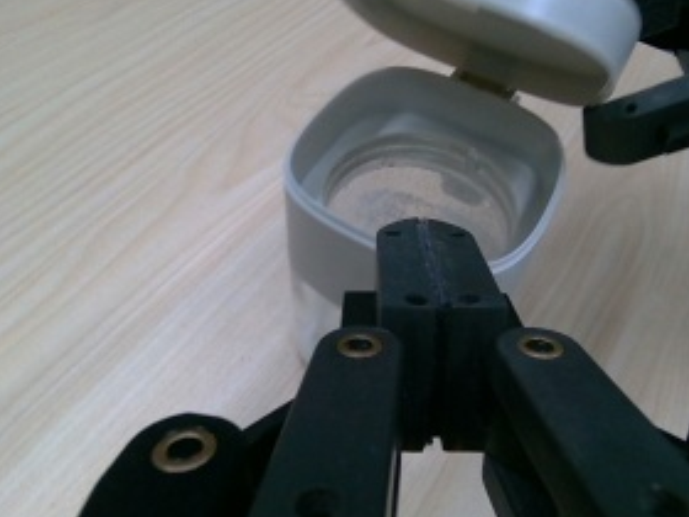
### If you measured straight from the point at x=611, y=146 to the point at x=545, y=449 with a ruler, what would you get?
approximately 11.0 centimeters

### Report the depth value at the point at x=444, y=168.
approximately 17.7 centimeters

### How far is the point at x=313, y=62 located from the point at x=503, y=493?
approximately 32.2 centimeters

### Find the depth of the point at x=313, y=62.
approximately 35.1 centimeters

### How far away from the viewer does the point at x=503, y=493 sit?
approximately 7.6 centimeters

